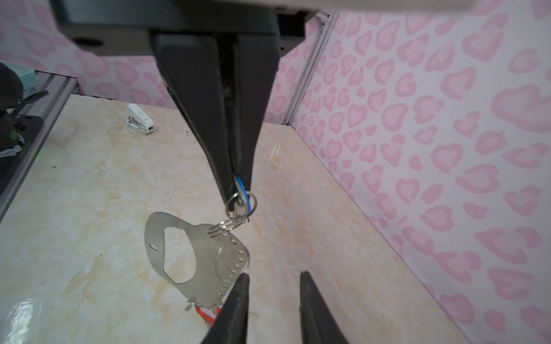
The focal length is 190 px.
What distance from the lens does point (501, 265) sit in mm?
372

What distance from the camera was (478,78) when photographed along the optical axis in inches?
15.82

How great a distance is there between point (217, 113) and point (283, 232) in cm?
36.6

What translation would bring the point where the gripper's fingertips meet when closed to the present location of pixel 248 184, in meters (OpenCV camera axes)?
(-0.013, -0.044, 0.012)

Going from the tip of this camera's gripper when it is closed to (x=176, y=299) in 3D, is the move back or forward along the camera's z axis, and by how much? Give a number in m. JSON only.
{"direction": "forward", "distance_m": 0.170}

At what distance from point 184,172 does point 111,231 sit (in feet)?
0.564

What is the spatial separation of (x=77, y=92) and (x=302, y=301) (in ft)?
2.533

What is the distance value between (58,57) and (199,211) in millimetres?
564

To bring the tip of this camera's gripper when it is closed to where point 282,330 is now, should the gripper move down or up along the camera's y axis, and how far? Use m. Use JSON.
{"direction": "down", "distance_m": 0.167}

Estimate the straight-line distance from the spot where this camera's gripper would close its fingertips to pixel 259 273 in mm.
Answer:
264

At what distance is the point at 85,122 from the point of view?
43.8 cm

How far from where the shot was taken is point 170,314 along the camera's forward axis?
251 mm

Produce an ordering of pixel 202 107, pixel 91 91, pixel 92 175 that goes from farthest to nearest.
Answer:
pixel 91 91
pixel 92 175
pixel 202 107

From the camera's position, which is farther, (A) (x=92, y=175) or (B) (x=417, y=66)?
(B) (x=417, y=66)

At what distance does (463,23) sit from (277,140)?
53.3 centimetres

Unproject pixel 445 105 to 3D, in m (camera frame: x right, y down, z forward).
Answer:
(0.397, -0.146, 0.447)

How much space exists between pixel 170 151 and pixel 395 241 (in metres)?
0.631

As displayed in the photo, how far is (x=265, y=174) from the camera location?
53.9 centimetres

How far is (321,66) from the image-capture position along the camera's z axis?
0.764 meters

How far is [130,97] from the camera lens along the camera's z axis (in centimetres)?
61.7

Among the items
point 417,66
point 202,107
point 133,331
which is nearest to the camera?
point 202,107

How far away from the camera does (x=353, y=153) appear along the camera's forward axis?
642 mm

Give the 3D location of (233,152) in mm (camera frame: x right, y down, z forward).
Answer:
(-21, -10, 100)

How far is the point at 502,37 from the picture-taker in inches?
14.78

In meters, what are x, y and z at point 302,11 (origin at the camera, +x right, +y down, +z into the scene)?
(0.014, -0.074, 0.094)

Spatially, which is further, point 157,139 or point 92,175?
point 157,139

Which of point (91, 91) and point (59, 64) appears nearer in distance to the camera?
point (59, 64)
